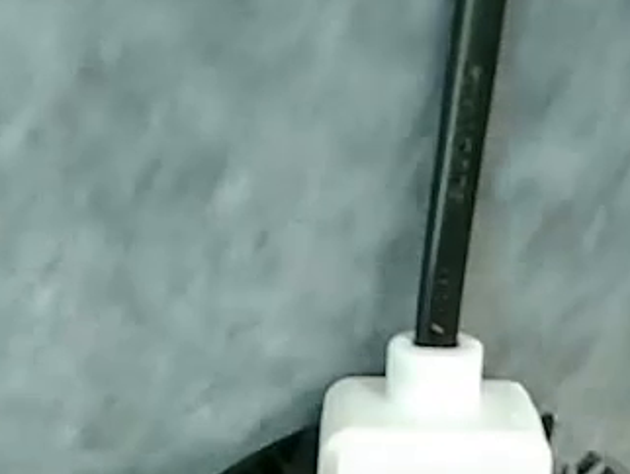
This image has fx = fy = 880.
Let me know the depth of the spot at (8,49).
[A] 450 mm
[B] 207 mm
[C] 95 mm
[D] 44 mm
C
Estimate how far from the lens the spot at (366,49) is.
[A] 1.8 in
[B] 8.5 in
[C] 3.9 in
C
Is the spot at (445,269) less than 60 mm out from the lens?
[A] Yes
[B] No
B
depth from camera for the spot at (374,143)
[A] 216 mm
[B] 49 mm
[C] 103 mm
C
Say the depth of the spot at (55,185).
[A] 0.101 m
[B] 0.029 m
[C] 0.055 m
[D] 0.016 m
A
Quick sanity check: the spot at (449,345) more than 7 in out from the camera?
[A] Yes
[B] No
B
